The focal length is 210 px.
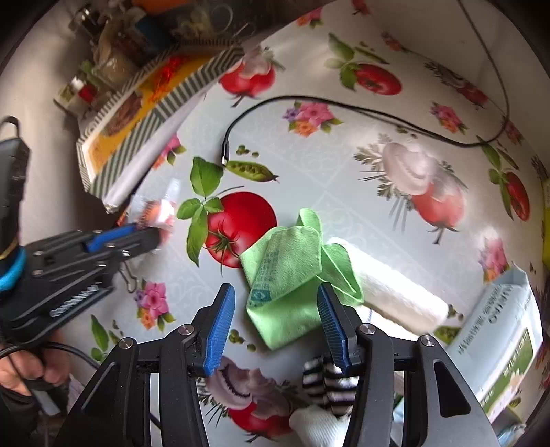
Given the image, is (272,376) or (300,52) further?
(300,52)

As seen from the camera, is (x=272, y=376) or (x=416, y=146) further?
(x=416, y=146)

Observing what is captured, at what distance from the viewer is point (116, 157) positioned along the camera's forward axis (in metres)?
0.219

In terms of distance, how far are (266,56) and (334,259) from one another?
0.239m

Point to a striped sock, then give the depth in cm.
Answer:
(327, 382), 10.6 cm

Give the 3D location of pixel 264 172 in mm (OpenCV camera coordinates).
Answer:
(-9, -56, 189)

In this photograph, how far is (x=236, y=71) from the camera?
7.36 inches

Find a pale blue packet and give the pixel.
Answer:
(498, 330)

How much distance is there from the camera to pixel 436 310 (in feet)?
0.333

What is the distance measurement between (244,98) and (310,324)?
0.775 ft

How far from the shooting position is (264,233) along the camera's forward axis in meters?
0.176

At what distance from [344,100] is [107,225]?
1.143 ft

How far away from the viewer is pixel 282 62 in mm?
196

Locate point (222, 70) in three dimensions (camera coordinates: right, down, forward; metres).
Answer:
(-0.082, -0.257, 0.252)

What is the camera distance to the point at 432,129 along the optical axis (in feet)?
0.549

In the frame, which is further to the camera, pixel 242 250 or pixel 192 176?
pixel 192 176

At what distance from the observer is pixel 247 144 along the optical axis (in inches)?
7.87

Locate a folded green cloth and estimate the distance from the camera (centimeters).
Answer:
(289, 275), 13.8 centimeters

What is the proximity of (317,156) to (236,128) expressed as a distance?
0.094 meters

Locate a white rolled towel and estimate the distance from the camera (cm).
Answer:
(392, 289), 11.5 cm

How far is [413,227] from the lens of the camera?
5.97 inches
